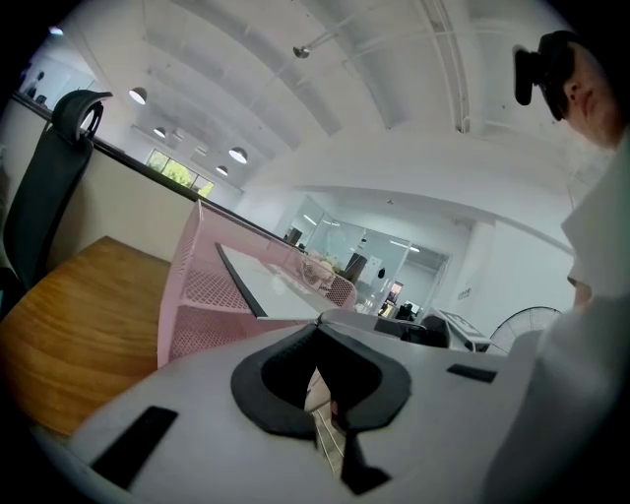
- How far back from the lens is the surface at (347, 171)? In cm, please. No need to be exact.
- I'd estimate 221cm.
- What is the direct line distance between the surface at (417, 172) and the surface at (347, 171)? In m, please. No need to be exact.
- Roughly 1.08m.
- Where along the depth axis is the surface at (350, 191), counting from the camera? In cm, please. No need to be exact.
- Roughly 220cm from the viewpoint.
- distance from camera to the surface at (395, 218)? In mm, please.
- The depth is 3411mm.
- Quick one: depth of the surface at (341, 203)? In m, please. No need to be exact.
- I'd estimate 4.37m.
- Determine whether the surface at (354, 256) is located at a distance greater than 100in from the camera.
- No.
